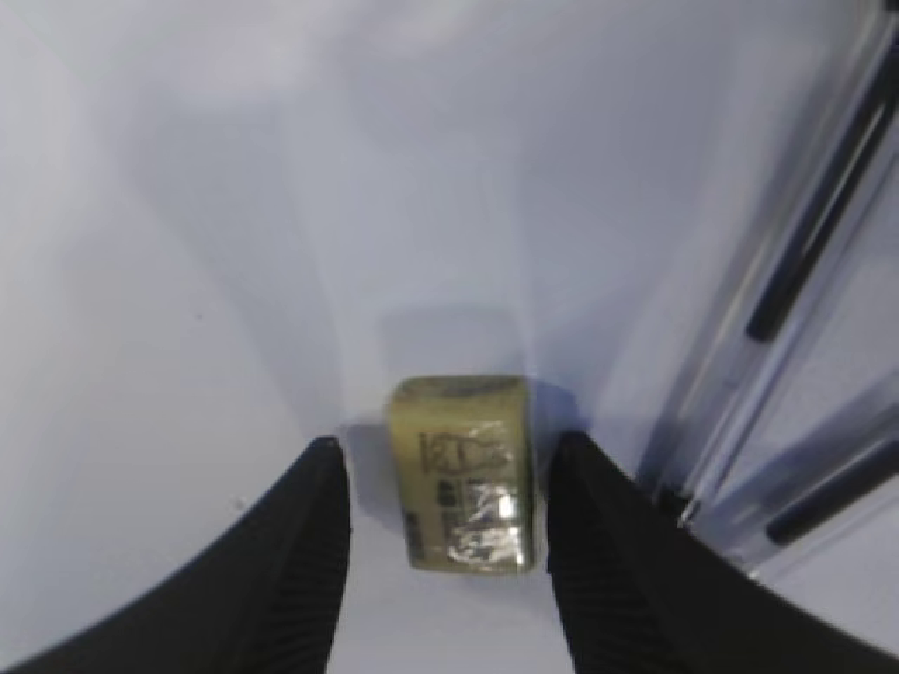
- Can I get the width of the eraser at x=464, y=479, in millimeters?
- 23 millimeters
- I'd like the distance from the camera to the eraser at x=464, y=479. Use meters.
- 0.112 meters
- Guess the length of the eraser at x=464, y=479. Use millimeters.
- 34 millimeters
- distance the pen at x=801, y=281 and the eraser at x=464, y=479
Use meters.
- 0.059 meters
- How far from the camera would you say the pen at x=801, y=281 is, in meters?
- 0.101 meters
